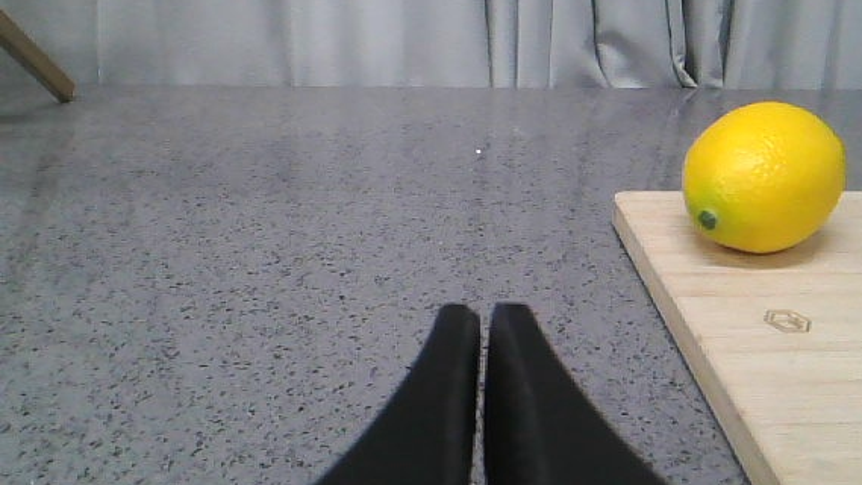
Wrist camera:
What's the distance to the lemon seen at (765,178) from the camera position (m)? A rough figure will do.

Roughly 0.33 metres.

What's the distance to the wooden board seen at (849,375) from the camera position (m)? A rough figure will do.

Roughly 0.27 metres.

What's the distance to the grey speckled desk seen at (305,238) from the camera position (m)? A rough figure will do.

Roughly 0.41 metres.

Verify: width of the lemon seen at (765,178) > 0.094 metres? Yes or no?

no

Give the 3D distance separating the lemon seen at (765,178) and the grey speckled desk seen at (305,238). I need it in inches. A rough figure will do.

About 9 inches.

